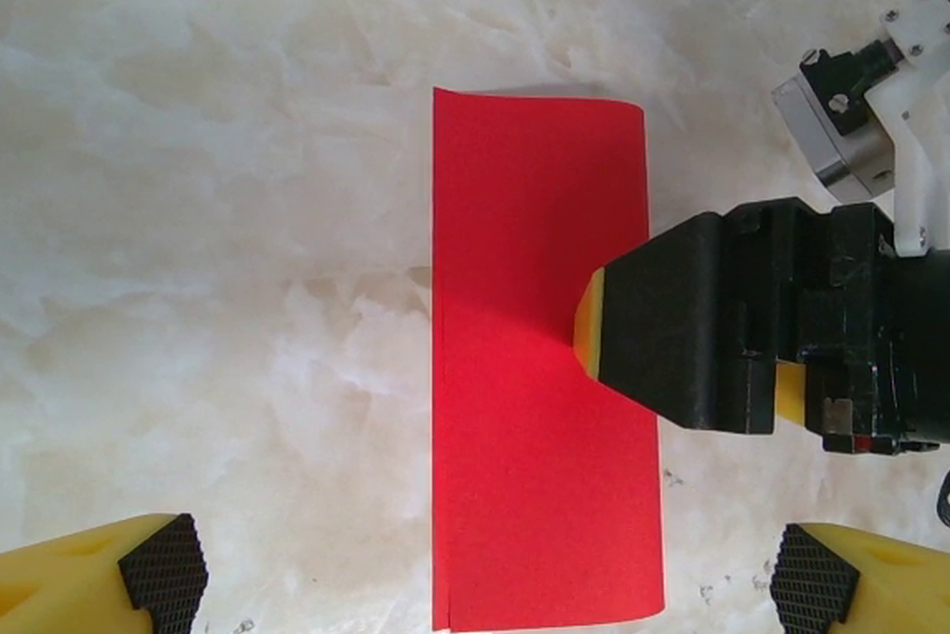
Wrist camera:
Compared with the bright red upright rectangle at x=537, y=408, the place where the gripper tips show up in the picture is lower.
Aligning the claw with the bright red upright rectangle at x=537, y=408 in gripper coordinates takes 1.8 cm to the right and 6.9 cm down.
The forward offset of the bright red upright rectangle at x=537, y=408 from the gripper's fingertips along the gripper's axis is 13.8 cm.
